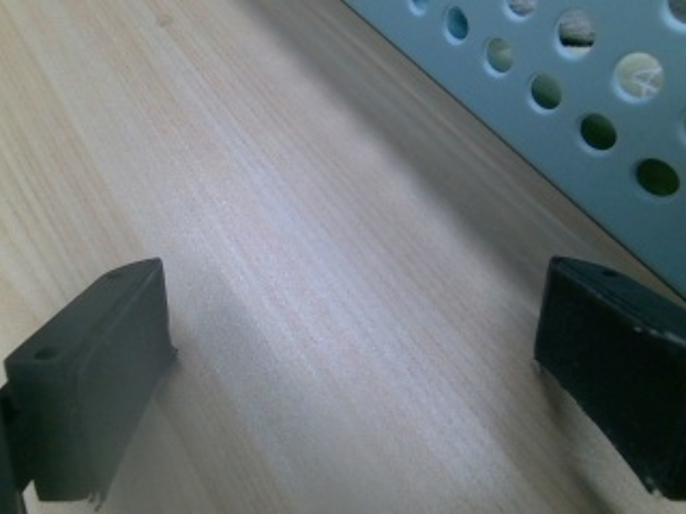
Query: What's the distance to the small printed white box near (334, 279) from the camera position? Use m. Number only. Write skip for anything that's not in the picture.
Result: skip
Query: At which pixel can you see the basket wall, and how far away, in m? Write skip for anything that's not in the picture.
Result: (609, 118), 0.100 m
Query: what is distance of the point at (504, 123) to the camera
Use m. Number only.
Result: 0.125
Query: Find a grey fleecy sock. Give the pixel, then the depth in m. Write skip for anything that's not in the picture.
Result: skip
